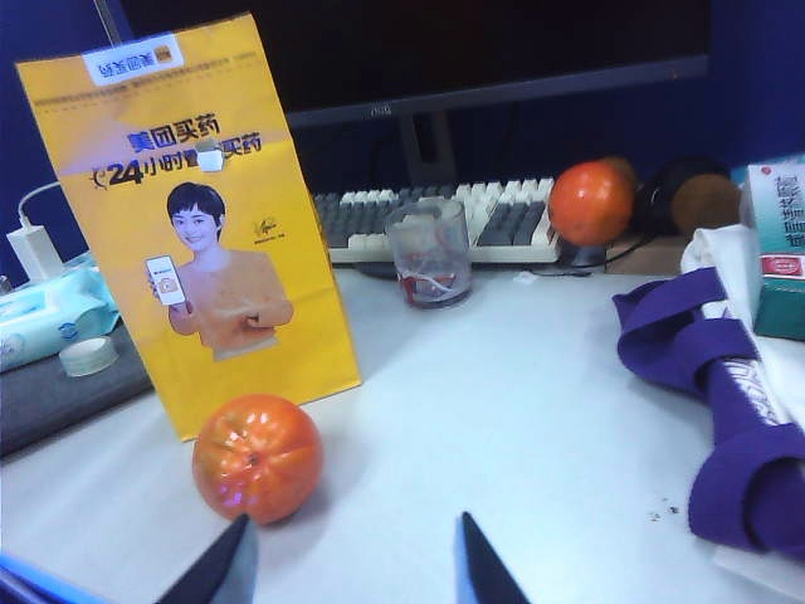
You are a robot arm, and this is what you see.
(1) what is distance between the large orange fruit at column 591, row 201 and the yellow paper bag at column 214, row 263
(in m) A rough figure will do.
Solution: Roughly 0.33 meters in a straight line.
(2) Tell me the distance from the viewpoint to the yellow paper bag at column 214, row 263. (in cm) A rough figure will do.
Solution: Depth: 40 centimeters.
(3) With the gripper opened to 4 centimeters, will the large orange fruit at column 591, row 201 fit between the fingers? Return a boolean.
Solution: false
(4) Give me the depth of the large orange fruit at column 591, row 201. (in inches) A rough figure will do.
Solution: It's 21 inches away.
